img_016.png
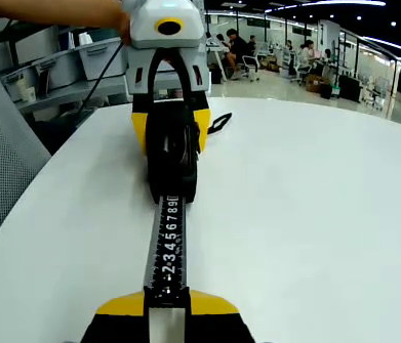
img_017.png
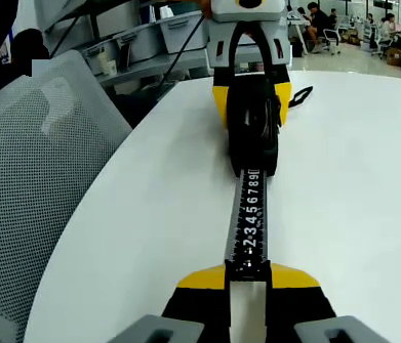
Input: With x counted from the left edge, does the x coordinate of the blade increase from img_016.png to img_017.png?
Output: yes
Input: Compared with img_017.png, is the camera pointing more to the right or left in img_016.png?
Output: right
